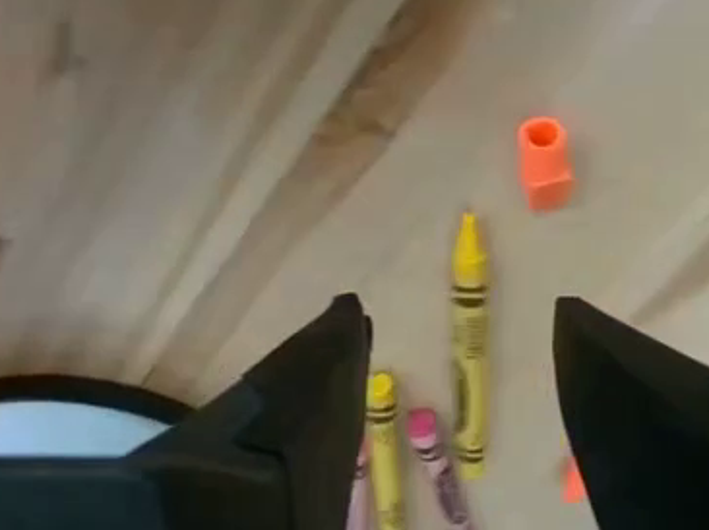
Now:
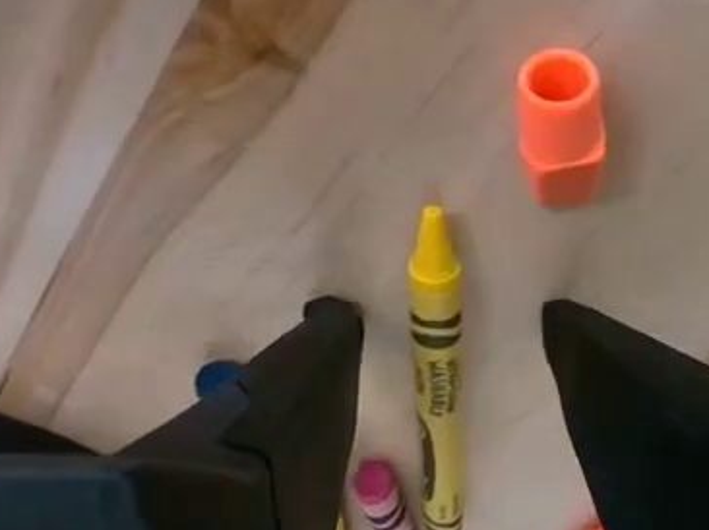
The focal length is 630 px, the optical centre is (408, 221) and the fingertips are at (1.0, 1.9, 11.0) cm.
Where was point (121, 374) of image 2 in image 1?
[246, 353]
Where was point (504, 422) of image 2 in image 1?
[520, 361]
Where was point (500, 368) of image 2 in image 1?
[515, 320]
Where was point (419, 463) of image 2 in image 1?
[453, 401]
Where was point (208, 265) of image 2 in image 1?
[318, 262]
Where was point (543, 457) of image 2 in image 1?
[545, 392]
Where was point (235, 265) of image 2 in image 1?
[336, 260]
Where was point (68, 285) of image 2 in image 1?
[219, 288]
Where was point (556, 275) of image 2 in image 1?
[545, 254]
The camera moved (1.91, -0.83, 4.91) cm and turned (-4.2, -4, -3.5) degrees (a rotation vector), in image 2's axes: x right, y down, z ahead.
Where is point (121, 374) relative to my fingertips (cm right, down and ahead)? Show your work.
Match in image 1: (246, 353)
Lens distortion: small
Corrected for the turn = (246, 353) rotated by (4.2, 4, 3.5) degrees = (288, 295)
Parallax in x = 288 - 121 = 167 px
Pixels from centre = 288 - 408 = -120 px
Depth = (focal length * move right - pixels from centre * move ahead) / parallax = (630 * 1.91 - (-120) * 4.91) / 167 = (1203.3 - (-589.2)) / 167 = 1792.5 / 167 = 10.7 cm
Right of the camera = (x - centre x) * depth / focal length = (121 - 408) * 10.7 / 630 = -4.9 cm
Down from the camera = (y - centre y) * depth / focal length = (374 - 221) * 10.7 / 630 = 2.6 cm
Offset = (right, down, depth) - fingertips = (-4.9, 2.6, 10.7) - (1.0, 1.9, 11.0) = (-5.9, 0.7, -0.3) cm
Would the fingertips close on that exact spot? no
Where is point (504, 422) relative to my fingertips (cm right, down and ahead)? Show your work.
Match in image 1: (520, 361)
Lens distortion: small
Corrected for the turn = (520, 361) rotated by (4.2, 4, 3.5) degrees = (557, 323)
Parallax in y = 323 - 422 = -99 px
Pixels from centre = 323 - 221 = 102 px
Depth = (focal length * move down - pixels from centre * move ahead) / parallax = (630 * (-0.83) - 102 * 4.91) / (-99) = (-522.9 - 500.82) / (-99) = -1023.72 / (-99) = 10.3 cm
Right of the camera = (x - centre x) * depth / focal length = (504 - 408) * 10.3 / 630 = 1.6 cm
Down from the camera = (y - centre y) * depth / focal length = (422 - 221) * 10.3 / 630 = 3.3 cm
Offset = (right, down, depth) - fingertips = (1.6, 3.3, 10.3) - (1.0, 1.9, 11.0) = (0.6, 1.4, -0.7) cm
Would the fingertips close on that exact spot? maybe
